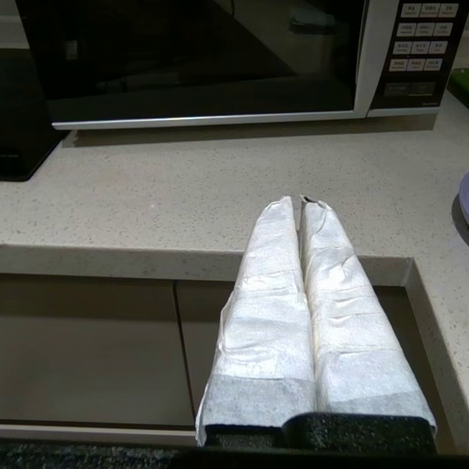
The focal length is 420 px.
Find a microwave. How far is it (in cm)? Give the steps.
Pixel: (148, 62)
Edge pixels: (36, 64), (452, 64)
Span in the image = 452 - 36 = 416 px
Physical span ≈ 47.6 cm
Depth = focal length * physical span / span in the image = 420 * 47.6 / 416 = 48.1 cm
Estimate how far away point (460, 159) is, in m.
0.51
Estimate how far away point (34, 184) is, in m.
0.45
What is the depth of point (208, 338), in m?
0.50
